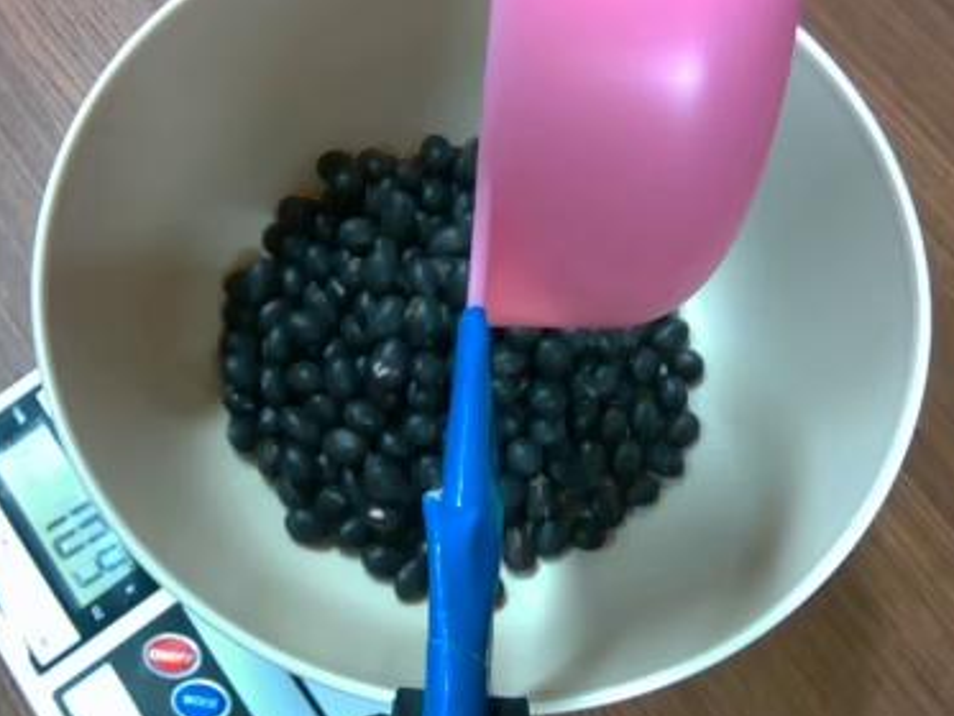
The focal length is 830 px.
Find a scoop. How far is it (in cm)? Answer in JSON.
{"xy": [635, 83], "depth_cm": 10.5}
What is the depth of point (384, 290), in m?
0.196
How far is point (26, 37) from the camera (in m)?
0.284
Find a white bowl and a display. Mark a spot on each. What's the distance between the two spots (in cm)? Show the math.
White bowl: at (262, 80), depth ≈ 18.9 cm
Display: at (85, 553), depth ≈ 22.2 cm
Difference across the image ≈ 12.5 cm
Depth difference = 22.2 - 18.9 = 3.3 cm
Total distance = √(difference across the image² + depth difference²) = √(12.5² + 3.3²) = 12.9 cm
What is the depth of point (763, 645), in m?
0.239
